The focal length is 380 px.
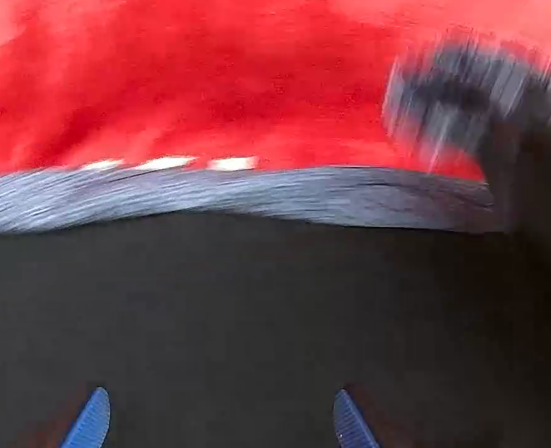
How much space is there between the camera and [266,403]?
125mm

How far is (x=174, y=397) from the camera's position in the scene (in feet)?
0.399

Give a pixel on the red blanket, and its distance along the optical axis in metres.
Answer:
(204,51), 0.173 metres

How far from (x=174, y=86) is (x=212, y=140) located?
0.037 metres

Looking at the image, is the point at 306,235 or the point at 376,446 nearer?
the point at 376,446

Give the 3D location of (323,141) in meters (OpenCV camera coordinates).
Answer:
(0.028, -0.047, 0.216)

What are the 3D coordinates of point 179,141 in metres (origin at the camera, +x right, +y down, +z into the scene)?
(-0.051, -0.047, 0.204)

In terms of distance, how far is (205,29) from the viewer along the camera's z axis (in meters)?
0.163

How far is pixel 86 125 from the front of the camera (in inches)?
7.69

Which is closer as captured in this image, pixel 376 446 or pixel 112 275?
pixel 376 446

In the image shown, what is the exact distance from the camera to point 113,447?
10.7cm

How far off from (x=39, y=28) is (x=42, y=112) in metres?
0.056

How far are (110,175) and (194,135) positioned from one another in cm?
5.8

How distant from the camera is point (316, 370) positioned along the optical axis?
0.439 feet

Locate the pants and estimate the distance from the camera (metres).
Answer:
(191, 361), 0.129 metres

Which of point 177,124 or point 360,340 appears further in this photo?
point 177,124

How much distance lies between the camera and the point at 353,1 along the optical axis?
0.521 ft

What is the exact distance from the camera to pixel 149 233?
15.7 cm

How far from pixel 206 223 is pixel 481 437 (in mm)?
148
